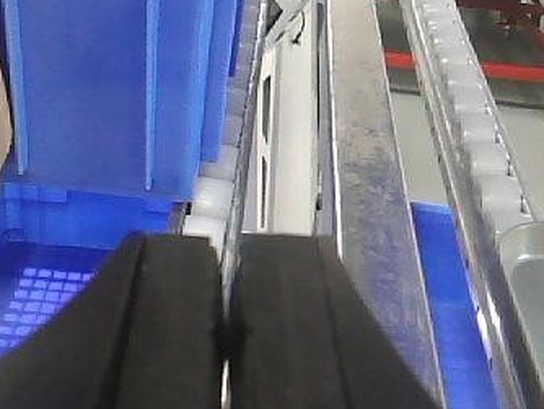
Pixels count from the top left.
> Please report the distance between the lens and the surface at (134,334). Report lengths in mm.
It's about 90 millimeters away.
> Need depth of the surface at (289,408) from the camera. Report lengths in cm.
About 7.9 centimeters from the camera.
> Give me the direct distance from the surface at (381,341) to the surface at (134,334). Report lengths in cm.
Just about 2.7 centimeters.
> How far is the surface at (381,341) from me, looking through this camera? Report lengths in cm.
About 9.2 centimeters.
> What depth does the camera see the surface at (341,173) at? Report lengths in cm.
It's about 44.0 centimeters away.
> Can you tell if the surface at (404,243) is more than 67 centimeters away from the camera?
No
